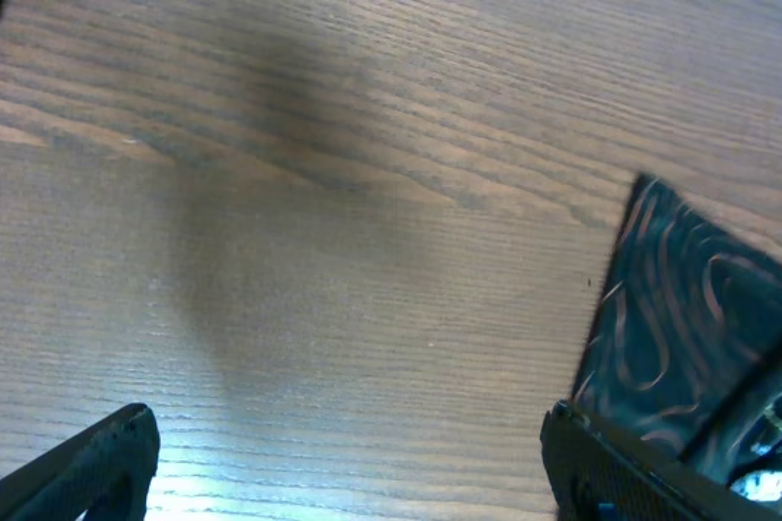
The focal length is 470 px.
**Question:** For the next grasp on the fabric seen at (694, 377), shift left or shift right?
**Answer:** right

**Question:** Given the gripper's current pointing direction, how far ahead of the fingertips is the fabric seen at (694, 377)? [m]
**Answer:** 0.172

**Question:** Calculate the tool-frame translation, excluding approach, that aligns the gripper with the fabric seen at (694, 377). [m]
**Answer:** 0.225 to the right, then 0.131 down

